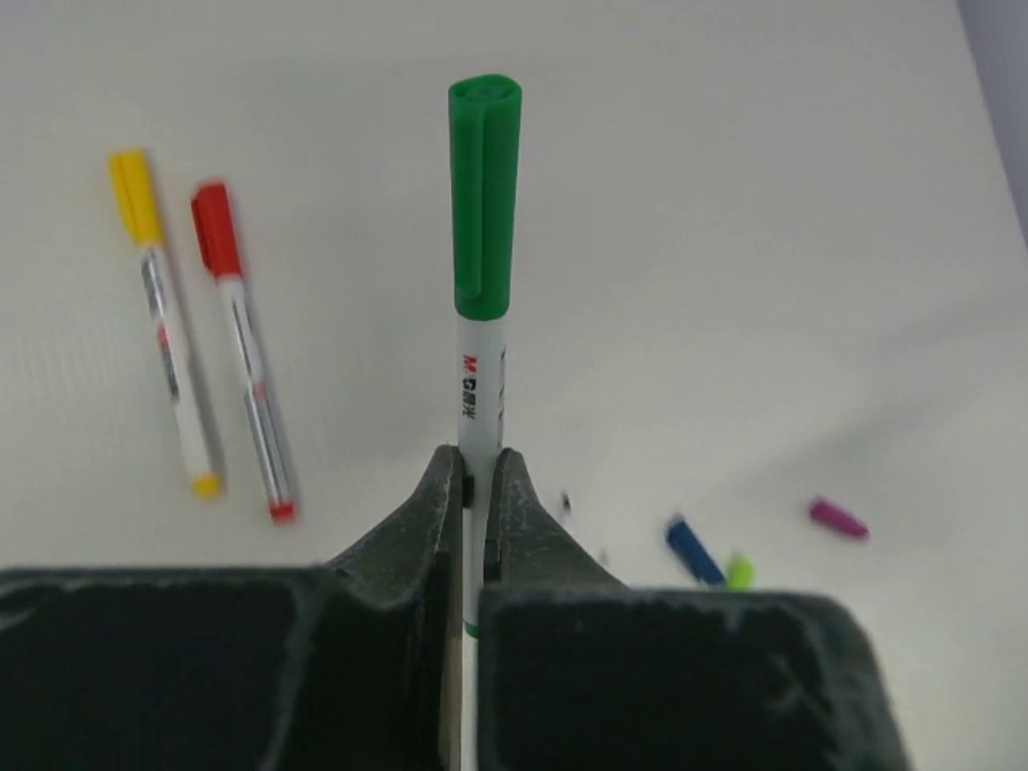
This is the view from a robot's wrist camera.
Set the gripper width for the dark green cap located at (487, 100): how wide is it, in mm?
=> The dark green cap located at (487, 100): about 11 mm.
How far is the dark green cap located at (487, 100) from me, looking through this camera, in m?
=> The dark green cap located at (487, 100) sits about 0.099 m away.
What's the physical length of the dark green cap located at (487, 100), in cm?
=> Probably 4.1 cm.
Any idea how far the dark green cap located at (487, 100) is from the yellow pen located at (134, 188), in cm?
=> Roughly 20.5 cm in a straight line.
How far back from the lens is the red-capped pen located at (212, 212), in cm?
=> I'd estimate 25.4 cm.
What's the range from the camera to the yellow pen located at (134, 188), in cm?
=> It's roughly 24.3 cm from the lens.
